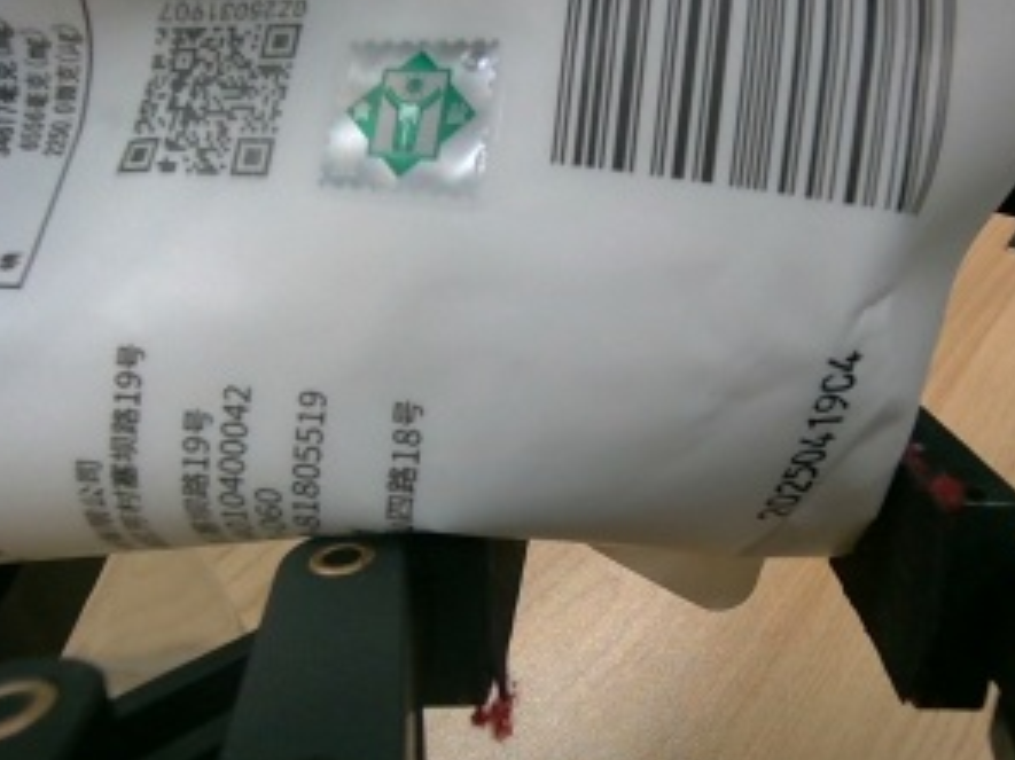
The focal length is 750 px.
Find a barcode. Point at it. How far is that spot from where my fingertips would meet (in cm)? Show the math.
Where the fingertips would meet: at (666, 442), depth ≈ 11.4 cm
Barcode: at (751, 84), depth ≈ 5.5 cm
Forward = object depth - fingertip depth = 5.5 - 11.4 = -5.9 cm
Right of the fingertips ≈ 0.1 cm
Down from the fingertips ≈ -3.0 cm
Straight-line distance = √(forward² + right² + down²) = √((-5.9)² + 0.1² + (-3.0)²) = 6.6 cm
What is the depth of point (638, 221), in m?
0.055
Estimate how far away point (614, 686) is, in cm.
16.2
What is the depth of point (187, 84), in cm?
5.8
